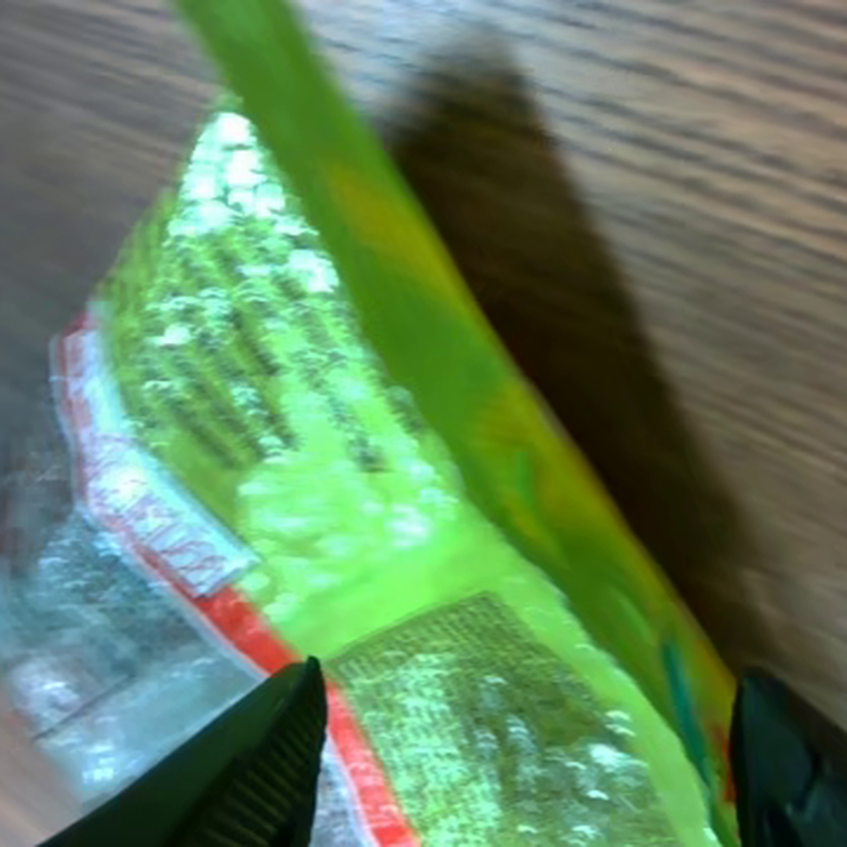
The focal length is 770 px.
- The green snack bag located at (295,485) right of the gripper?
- No.
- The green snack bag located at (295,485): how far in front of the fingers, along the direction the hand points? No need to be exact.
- Roughly 0.02 metres ahead of the tips.
